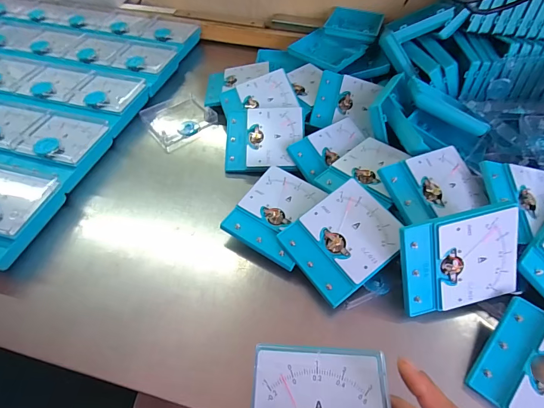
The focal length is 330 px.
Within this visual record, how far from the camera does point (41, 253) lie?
1.277ft

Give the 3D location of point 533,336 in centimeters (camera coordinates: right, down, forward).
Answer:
(23.8, 12.0, 29.8)

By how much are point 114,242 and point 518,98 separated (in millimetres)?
626

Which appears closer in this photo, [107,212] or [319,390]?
[319,390]

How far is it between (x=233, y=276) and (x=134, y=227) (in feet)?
0.47

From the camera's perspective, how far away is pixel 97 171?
46.7 centimetres

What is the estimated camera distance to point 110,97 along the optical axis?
0.51m

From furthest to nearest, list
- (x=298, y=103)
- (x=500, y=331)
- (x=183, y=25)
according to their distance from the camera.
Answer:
1. (x=183, y=25)
2. (x=298, y=103)
3. (x=500, y=331)

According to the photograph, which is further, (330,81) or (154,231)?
(330,81)

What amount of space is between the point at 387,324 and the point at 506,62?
0.43 metres

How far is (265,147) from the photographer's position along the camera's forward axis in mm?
462

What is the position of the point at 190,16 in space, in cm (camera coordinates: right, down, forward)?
(-17.3, -40.0, 69.7)

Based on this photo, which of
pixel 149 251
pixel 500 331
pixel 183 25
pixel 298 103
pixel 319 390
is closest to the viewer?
pixel 319 390

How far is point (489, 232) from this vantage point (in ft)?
1.01

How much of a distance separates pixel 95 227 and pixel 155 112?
0.789ft

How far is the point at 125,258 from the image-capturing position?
0.38 meters

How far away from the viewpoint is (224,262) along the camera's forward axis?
378 millimetres

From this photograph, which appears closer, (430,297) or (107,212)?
(430,297)

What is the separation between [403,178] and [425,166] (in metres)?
0.04

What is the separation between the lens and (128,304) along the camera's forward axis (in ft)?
1.15

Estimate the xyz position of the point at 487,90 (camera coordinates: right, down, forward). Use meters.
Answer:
(0.336, -0.177, 0.510)

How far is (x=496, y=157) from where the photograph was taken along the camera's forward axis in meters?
0.48

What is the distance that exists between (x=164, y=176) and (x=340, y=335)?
30.7cm
